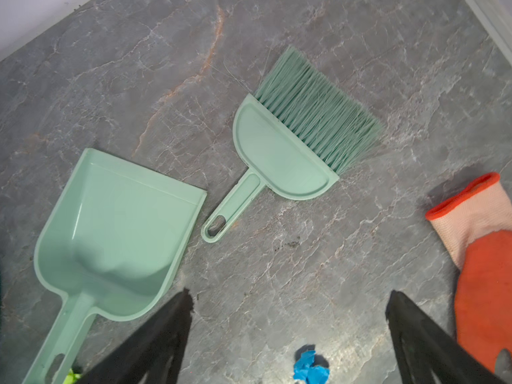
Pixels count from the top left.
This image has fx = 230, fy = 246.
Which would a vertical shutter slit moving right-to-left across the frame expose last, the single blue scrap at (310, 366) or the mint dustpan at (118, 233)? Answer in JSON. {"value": "the mint dustpan"}
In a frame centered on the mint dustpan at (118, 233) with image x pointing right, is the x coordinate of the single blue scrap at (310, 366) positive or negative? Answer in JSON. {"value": "positive"}
